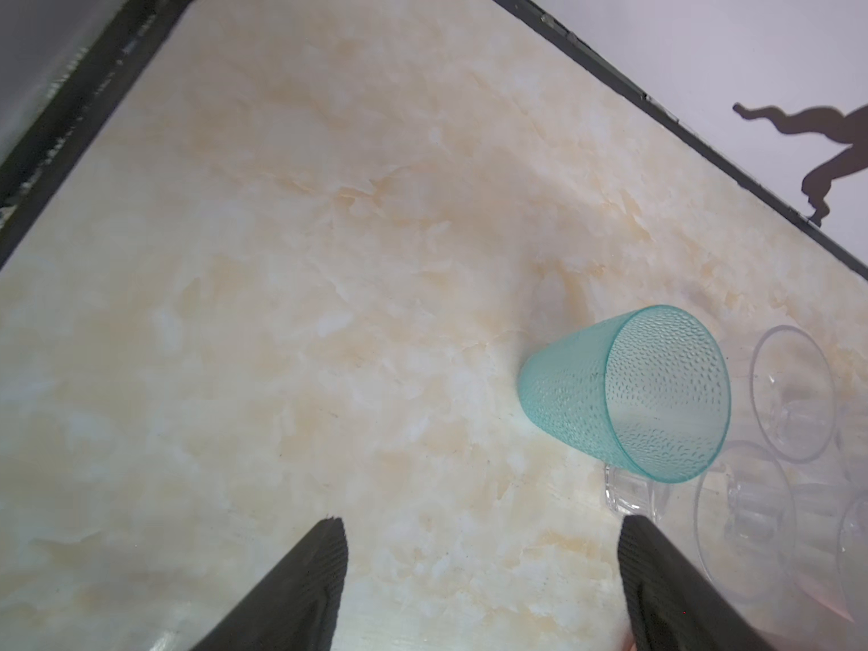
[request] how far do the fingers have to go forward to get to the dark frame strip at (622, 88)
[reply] 37.1 cm.
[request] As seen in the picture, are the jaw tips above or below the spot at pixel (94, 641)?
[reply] Above.
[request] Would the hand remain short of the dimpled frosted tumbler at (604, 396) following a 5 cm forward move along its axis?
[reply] Yep.
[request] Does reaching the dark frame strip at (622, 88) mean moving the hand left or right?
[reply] Right.
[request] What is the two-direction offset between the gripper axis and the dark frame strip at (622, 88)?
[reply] Right: 14.7 cm, up: 11.3 cm.
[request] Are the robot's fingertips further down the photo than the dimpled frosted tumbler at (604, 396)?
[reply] Yep.
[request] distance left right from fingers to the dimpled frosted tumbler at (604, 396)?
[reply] Right: 5.8 cm.
